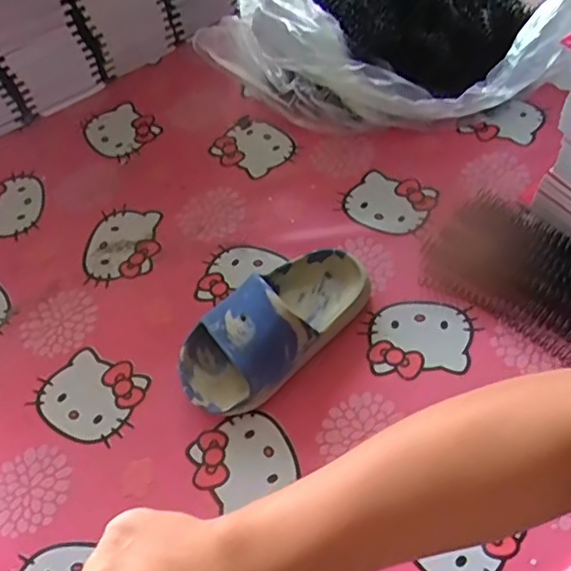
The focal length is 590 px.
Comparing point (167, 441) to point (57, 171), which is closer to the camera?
point (167, 441)

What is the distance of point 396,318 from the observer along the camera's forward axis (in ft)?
1.620

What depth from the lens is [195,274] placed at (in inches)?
21.24

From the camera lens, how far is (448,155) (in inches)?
23.23

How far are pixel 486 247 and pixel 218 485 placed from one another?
0.957 ft

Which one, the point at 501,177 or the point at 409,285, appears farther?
the point at 501,177

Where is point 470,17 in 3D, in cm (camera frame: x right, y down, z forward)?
(19.3, -27.9, 60.9)

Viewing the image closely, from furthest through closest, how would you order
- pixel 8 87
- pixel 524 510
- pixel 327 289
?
pixel 8 87 > pixel 327 289 > pixel 524 510

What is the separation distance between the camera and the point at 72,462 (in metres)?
0.451

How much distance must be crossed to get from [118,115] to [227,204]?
0.194 m

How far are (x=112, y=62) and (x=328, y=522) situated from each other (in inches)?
23.47

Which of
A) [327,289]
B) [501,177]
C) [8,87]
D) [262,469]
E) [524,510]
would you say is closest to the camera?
[524,510]

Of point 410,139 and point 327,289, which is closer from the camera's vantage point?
point 327,289

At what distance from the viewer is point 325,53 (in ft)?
1.901

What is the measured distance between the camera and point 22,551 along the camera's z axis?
421mm

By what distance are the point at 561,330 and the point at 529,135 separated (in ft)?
0.757

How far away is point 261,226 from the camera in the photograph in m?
0.563

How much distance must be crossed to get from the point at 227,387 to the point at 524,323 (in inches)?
9.69

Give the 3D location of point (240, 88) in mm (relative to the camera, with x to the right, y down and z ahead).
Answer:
(-52, -228, 678)

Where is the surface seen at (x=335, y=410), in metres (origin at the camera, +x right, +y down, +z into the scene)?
(0.039, 0.097, 0.457)

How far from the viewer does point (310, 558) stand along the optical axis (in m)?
0.288

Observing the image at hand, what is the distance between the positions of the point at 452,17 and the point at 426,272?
0.895 feet

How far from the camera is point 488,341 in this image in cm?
47.8
